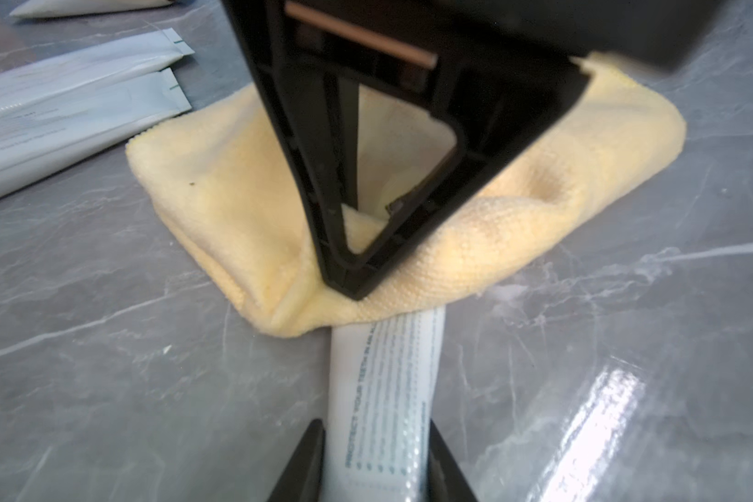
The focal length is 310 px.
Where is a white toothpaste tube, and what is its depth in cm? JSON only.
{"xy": [386, 354], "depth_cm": 9.4}
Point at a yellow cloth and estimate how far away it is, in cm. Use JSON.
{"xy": [208, 164], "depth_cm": 12.7}
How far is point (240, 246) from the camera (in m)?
0.113
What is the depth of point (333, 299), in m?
0.105
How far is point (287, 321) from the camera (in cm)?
10.4
